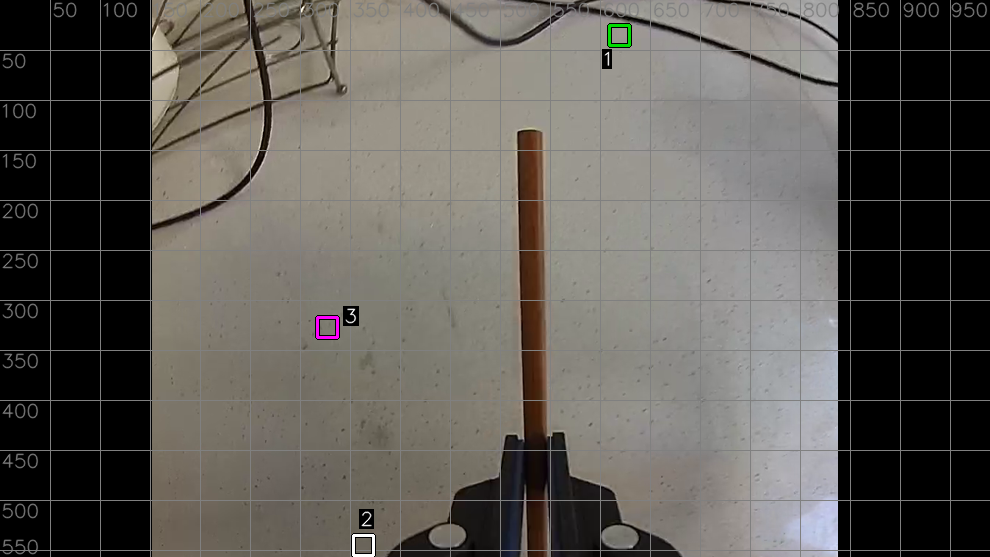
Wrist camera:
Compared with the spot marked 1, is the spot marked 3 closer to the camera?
Yep
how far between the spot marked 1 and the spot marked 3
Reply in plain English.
I'd say 23.8 cm.
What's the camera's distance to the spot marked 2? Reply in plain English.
Looks like 17.5 cm.
